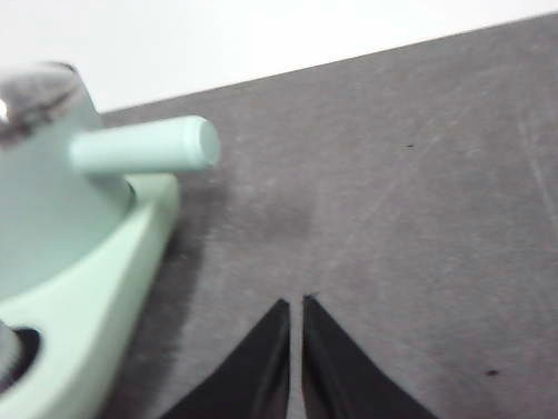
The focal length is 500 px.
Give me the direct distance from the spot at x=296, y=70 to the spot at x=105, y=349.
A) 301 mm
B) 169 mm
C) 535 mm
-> C
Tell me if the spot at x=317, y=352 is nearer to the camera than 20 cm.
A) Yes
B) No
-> A
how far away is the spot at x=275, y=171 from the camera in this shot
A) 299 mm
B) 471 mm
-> B
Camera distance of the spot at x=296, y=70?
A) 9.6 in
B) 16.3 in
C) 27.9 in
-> C
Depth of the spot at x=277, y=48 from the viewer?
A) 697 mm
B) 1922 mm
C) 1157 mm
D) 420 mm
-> A
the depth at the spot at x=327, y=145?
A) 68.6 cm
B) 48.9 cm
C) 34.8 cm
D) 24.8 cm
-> B
